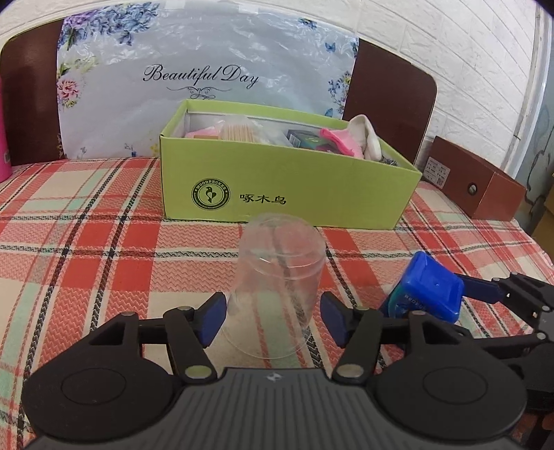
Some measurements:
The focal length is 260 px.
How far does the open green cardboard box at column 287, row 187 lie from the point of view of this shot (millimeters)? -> Estimated at 243 millimeters.
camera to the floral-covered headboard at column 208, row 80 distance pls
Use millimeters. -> Somewhere near 321 millimeters.
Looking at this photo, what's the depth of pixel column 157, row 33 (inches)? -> It's about 9.9 inches away.
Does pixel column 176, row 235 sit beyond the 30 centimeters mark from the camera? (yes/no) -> No
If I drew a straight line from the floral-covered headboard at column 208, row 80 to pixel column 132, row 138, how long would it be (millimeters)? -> ~151 millimeters
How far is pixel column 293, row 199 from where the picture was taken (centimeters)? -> I'd say 25.3 centimeters.
